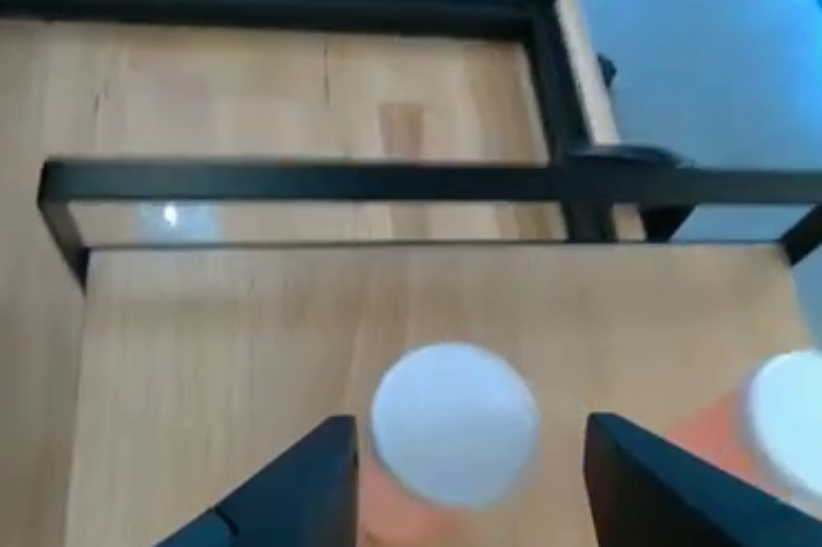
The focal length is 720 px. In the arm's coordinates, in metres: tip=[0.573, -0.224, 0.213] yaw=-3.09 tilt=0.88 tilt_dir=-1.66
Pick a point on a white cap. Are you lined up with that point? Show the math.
White cap: at (453, 406)
Where the gripper would land if lowered straight down: (486, 443)
Error right in the picture: about -0.006 m
Error up in the picture: about 0.006 m
Picture right, in the arm's axes = (cos(yaw), sin(yaw)) = (cos(-3.09), sin(-3.09)) = (-0.999, -0.052)
Picture up, in the arm's axes = (-sin(yaw), cos(yaw)) = (0.052, -0.999)
Move = error right * picture right + error up * picture up = -0.006 * (-0.999, -0.052) + 0.006 * (0.052, -0.999) = (0.006, -0.006) m
Goal = tip + move = (0.573, -0.224) + (0.006, -0.006) = (0.579, -0.230) m
Length of the move = sqrt(0.006^2 + (-0.006)^2) = 0.008 m
Lined up (within 0.02 m)? 0.008 < 0.02, so yes
